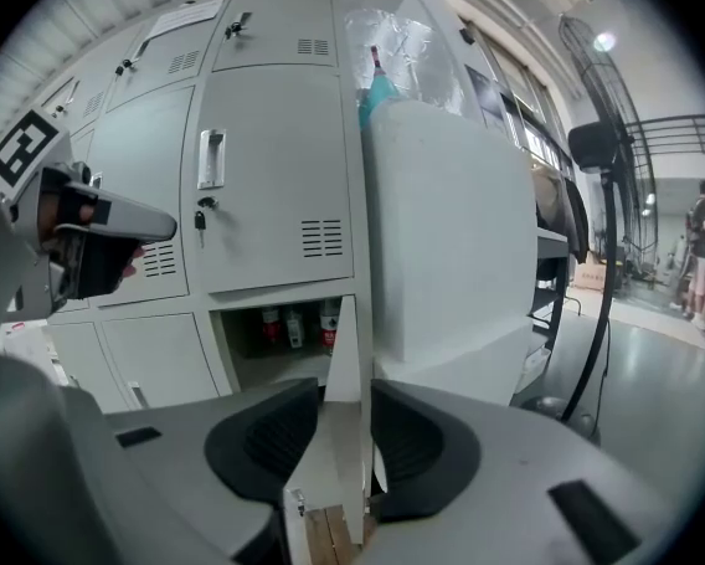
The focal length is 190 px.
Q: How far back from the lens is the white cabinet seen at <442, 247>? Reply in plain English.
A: Approximately 0.323 m.
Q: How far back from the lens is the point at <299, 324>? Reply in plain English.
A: Approximately 0.552 m.
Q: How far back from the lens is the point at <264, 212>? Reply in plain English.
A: Approximately 0.268 m.
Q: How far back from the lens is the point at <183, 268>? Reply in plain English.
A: Approximately 0.247 m.
